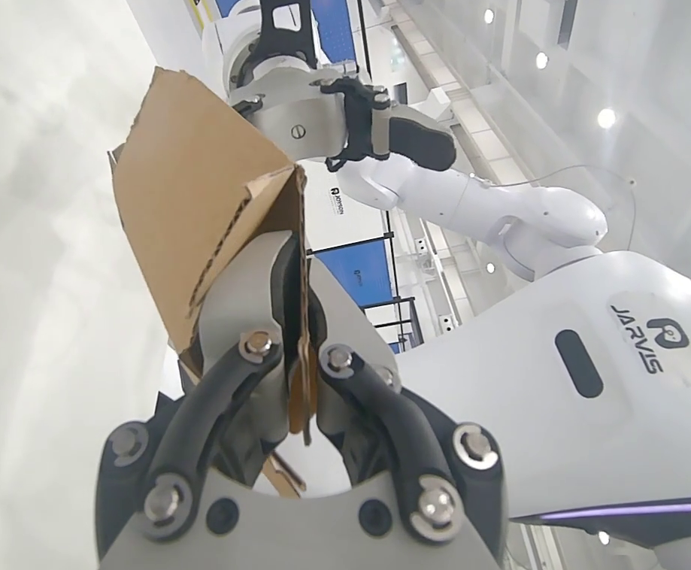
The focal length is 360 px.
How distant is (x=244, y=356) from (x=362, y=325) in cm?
3.5

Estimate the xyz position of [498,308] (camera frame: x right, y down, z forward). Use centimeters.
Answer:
(19.1, 2.9, 47.6)

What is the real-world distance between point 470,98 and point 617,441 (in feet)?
21.398

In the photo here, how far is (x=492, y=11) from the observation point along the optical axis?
15.856 ft

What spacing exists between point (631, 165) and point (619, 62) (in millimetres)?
1049

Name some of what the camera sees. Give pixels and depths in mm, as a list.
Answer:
- cardboard (195, 223): 105 mm

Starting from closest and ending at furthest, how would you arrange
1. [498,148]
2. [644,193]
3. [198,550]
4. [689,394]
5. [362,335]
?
[198,550] < [362,335] < [689,394] < [644,193] < [498,148]

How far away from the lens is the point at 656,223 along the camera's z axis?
12.777 ft

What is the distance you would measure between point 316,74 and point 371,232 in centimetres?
419.5

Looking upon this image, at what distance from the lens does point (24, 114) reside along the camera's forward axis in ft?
0.840

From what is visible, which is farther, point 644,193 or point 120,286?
point 644,193

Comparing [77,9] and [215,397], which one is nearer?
[215,397]

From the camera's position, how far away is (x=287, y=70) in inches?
8.42

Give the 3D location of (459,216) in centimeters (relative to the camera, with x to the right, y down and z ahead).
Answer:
(17.0, -10.2, 55.6)

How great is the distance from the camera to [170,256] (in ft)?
0.350

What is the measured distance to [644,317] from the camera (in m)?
0.357

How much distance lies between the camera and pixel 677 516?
32.0cm

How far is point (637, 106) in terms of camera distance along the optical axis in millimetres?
3630
